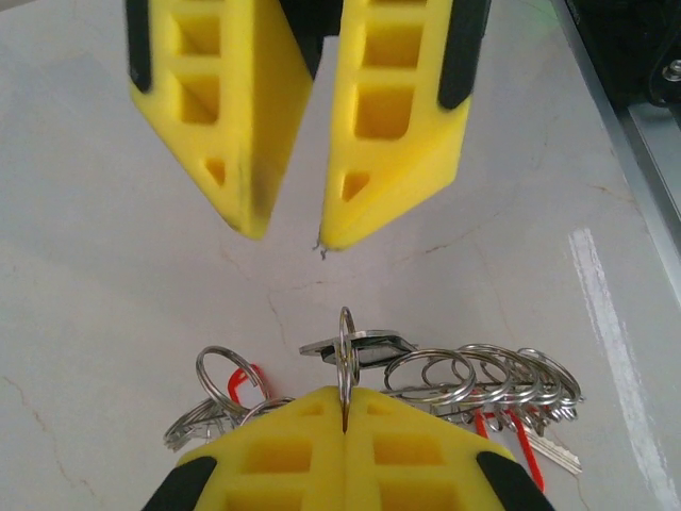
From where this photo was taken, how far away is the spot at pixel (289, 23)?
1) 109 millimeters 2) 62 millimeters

1

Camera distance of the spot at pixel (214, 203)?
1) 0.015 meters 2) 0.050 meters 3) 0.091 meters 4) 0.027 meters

3

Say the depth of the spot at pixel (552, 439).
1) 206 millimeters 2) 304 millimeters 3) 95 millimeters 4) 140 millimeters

1

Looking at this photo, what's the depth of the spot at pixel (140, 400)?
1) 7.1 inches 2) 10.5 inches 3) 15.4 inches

2

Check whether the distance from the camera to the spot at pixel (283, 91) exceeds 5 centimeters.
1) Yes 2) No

1

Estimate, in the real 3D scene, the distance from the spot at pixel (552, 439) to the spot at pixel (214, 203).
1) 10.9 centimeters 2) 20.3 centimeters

2

